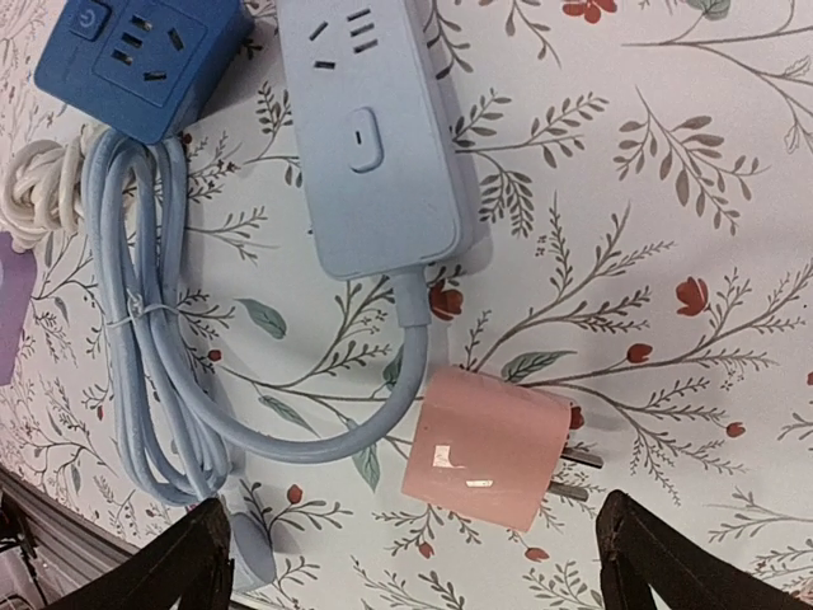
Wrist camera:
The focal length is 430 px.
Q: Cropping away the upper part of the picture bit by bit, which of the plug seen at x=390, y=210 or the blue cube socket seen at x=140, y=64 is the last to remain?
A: the plug
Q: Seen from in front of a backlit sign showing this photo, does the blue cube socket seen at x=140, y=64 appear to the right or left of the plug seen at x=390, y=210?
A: left
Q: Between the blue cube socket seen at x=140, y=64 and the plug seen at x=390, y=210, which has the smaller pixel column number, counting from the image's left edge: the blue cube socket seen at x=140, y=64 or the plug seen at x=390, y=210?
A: the blue cube socket
